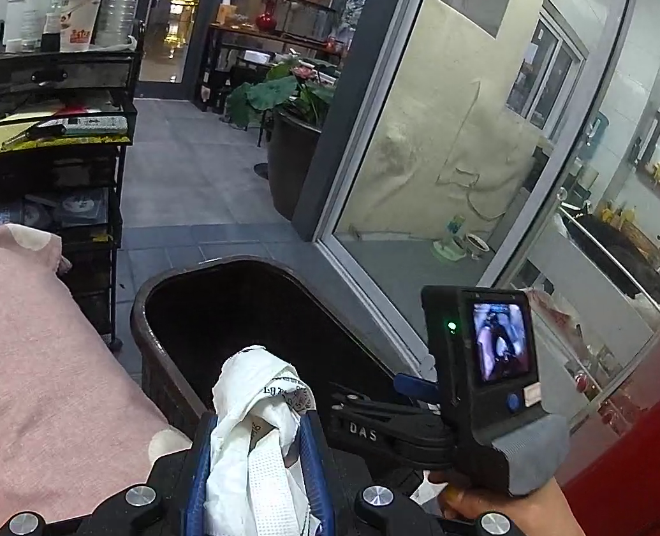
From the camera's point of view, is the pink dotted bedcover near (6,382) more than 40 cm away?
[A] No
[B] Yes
A
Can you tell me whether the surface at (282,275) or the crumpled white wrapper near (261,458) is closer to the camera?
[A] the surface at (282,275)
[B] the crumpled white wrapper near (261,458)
B
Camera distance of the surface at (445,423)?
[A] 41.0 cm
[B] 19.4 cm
B
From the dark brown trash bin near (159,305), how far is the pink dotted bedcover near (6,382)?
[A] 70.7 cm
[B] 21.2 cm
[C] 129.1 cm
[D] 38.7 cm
B
